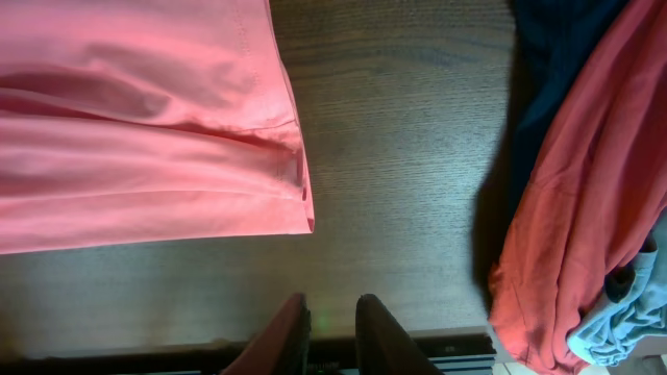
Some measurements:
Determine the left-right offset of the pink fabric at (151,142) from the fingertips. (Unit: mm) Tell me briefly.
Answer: Measured left/right from the fingertips, the pink fabric at (151,142) sits 135 millimeters left.
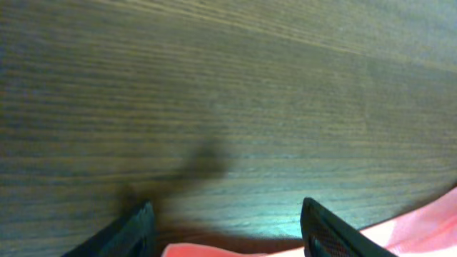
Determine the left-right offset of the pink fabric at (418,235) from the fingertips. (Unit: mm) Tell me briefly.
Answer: Measured left/right from the fingertips, the pink fabric at (418,235) sits 138 millimeters right.
